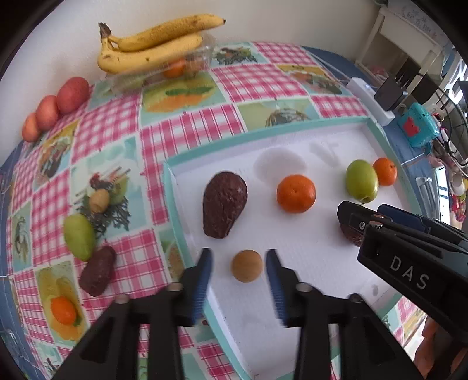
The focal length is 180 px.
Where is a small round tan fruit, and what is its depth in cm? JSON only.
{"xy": [246, 265], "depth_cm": 13.3}
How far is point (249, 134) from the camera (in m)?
0.163
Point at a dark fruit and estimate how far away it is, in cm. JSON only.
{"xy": [97, 270], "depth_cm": 12.1}
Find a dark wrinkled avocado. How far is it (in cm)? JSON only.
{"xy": [224, 205], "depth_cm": 14.0}
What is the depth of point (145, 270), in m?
0.148
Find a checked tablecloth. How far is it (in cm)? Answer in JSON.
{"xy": [187, 129], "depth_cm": 19.2}
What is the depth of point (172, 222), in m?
0.133
